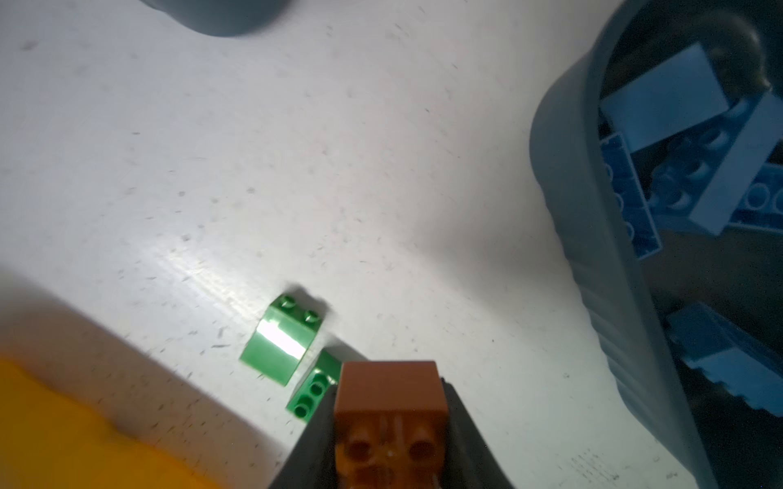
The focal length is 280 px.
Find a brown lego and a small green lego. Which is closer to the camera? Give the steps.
Brown lego: pixel (390, 404), depth ≈ 7.5 cm
Small green lego: pixel (286, 330), depth ≈ 15.8 cm
Compare the depths: 7.5 < 15.8
Closer to the camera: brown lego
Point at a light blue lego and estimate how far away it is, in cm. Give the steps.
Location: (675, 95)
Edges: (648, 71), (679, 132)
Size in the image = √((679 − 648)² + (132 − 71)²) = 68 px
True size ≈ 3.2 cm
Distance = focal length × true size ÷ size in the image = 280 × 3.2 ÷ 68 = 13.2 cm
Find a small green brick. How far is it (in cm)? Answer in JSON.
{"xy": [322, 377], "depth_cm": 15.8}
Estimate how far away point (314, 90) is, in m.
0.156
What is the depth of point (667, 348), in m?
0.111
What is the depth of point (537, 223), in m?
0.169
